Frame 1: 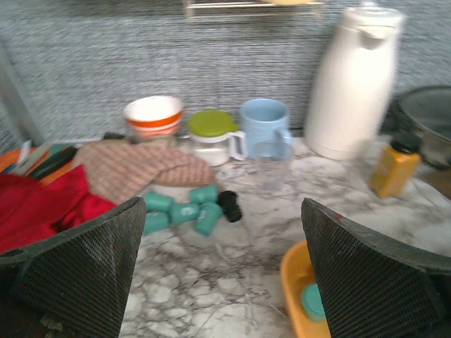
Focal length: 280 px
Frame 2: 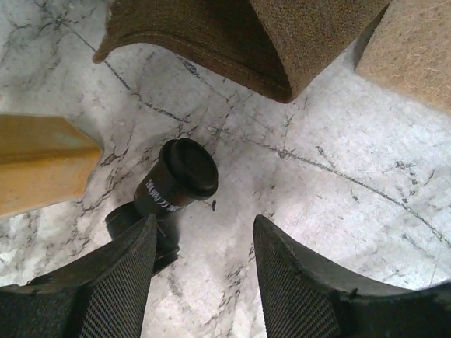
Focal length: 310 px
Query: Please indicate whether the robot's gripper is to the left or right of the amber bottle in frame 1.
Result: left
